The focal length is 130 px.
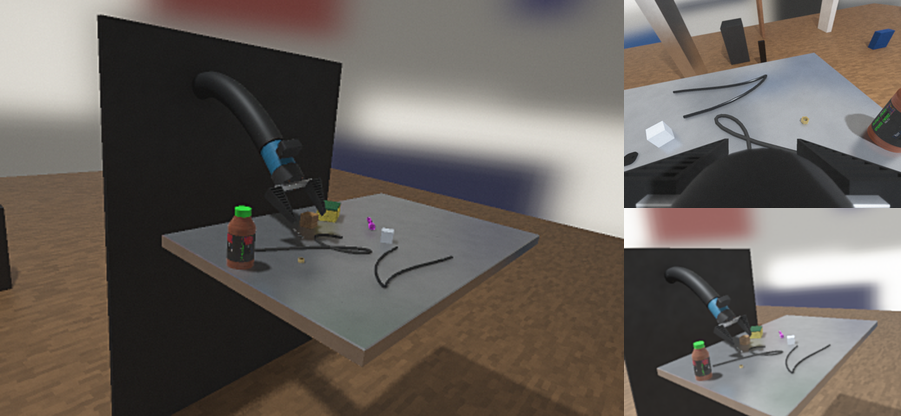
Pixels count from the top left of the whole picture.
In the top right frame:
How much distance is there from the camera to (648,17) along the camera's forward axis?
3.838 ft

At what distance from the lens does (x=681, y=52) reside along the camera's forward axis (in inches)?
55.81

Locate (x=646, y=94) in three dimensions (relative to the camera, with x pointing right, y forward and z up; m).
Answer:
(-0.342, 0.370, 0.028)

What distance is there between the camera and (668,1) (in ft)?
4.329

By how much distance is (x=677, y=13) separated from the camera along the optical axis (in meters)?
1.471

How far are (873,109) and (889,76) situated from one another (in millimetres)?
1793

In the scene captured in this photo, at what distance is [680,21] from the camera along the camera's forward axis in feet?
4.889

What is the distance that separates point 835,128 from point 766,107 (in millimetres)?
135

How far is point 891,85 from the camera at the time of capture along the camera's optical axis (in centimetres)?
135.7

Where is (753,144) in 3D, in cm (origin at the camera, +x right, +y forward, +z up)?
(-1.5, 21.5, -7.0)

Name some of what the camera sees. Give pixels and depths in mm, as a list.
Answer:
- nut (806, 118): 235 mm
- block (660, 134): 223 mm

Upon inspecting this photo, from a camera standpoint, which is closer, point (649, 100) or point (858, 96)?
point (858, 96)

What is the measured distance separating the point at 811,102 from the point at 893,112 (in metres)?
0.127

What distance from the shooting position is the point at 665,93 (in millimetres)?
362

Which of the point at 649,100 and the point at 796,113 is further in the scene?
the point at 649,100

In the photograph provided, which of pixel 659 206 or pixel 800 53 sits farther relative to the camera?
pixel 800 53

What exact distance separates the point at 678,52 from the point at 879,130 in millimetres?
1777

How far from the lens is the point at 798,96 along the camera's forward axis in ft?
0.939
